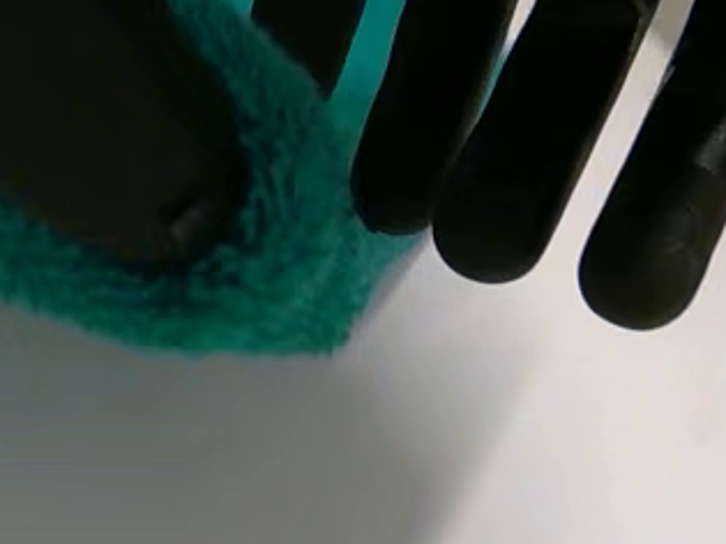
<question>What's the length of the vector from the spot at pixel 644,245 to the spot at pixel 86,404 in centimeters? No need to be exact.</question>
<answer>9 cm</answer>
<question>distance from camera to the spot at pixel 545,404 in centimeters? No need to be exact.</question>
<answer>22 cm</answer>
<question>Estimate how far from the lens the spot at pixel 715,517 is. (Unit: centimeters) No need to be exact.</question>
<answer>23 cm</answer>
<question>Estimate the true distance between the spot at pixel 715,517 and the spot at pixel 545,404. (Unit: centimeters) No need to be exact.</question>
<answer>6 cm</answer>
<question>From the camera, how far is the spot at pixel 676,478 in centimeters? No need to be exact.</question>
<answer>23 cm</answer>
